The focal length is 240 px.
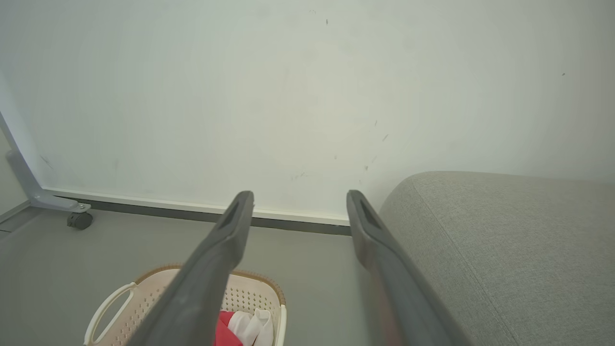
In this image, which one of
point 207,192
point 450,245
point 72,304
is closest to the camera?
point 450,245

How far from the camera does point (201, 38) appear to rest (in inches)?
20.54

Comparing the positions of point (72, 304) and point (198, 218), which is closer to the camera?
point (72, 304)

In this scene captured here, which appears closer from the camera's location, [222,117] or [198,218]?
[222,117]

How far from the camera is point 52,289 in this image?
530mm

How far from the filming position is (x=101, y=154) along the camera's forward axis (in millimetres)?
686

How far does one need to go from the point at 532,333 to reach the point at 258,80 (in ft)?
2.067

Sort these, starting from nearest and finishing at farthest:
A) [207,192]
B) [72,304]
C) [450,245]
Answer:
1. [450,245]
2. [72,304]
3. [207,192]

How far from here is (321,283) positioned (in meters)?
0.618

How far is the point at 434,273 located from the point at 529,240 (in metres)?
0.124

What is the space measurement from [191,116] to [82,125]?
0.343 meters

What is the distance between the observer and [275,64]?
54.0 cm

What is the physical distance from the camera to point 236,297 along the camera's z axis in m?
0.485

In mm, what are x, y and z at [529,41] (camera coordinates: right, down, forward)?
(486, -333, 480)

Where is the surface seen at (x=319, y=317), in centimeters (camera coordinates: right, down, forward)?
(2.7, 29.2, 54.1)

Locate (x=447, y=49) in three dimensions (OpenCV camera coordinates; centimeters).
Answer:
(30.8, -31.6, 50.3)

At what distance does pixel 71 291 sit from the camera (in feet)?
1.747

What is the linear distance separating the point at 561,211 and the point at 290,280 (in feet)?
1.822

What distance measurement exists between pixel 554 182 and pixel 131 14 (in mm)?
958

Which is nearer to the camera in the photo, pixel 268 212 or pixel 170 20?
pixel 170 20

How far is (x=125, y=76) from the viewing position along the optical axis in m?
0.571

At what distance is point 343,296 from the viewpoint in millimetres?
589

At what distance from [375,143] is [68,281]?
2.823 ft
